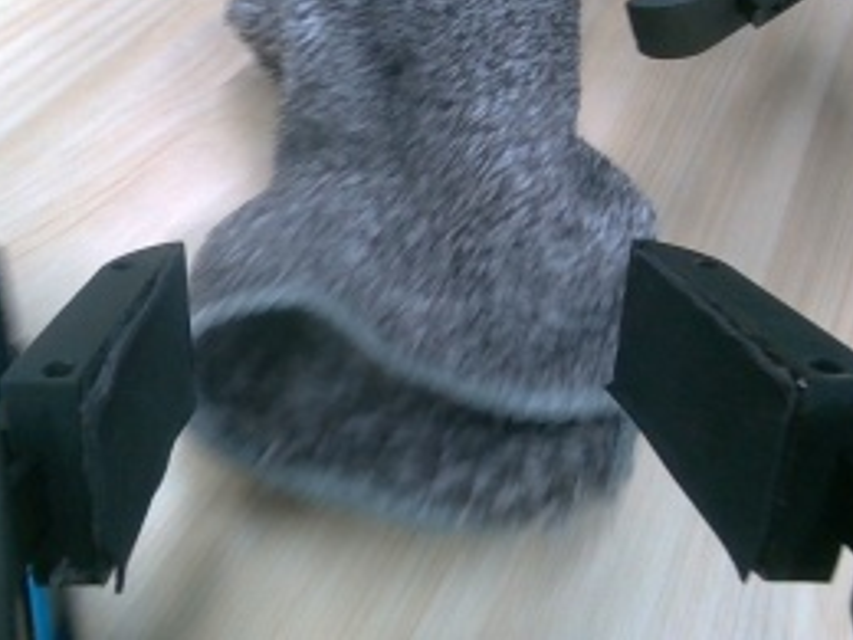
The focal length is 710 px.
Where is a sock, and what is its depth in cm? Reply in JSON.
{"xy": [431, 198], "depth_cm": 14.2}
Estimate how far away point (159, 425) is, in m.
0.088
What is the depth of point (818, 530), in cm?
7.0
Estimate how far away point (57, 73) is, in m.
0.189
